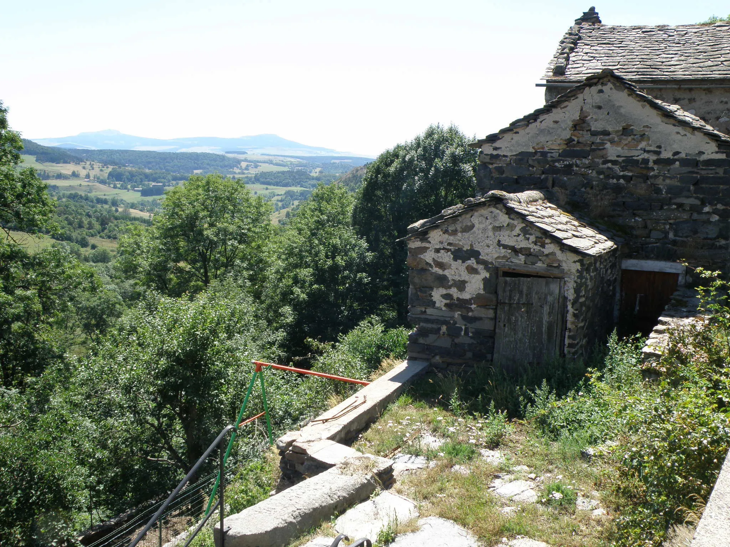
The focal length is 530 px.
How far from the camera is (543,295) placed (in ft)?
24.3

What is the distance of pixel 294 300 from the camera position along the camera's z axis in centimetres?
2292

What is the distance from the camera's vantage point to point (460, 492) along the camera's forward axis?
4.82 m

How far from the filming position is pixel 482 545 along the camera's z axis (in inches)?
159

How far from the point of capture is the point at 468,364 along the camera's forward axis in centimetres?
798

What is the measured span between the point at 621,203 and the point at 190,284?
830 inches

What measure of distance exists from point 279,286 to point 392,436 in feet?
59.5

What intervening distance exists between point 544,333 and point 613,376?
1.39 m

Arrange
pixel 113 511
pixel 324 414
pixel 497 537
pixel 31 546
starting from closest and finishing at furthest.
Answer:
pixel 497 537 → pixel 324 414 → pixel 31 546 → pixel 113 511

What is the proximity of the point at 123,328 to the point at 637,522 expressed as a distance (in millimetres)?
18162

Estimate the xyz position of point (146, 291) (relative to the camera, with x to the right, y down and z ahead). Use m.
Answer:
(-10.26, 0.86, 24.67)

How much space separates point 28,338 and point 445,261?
1412 centimetres

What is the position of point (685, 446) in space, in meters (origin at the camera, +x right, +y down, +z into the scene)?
(2.20, 1.19, 3.61)

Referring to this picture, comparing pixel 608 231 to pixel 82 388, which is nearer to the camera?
pixel 608 231

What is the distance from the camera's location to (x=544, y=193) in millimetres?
9883

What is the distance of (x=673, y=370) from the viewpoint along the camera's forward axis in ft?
17.5

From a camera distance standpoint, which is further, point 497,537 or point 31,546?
point 31,546

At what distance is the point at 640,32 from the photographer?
12719 mm

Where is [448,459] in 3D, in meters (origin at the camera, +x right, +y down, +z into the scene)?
(0.87, 1.95, 5.50)

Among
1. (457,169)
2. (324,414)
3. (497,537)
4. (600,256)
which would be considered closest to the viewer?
(497,537)

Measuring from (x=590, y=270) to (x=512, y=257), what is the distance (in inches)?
47.2

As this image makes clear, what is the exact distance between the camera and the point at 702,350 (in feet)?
17.5

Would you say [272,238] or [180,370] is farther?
[272,238]
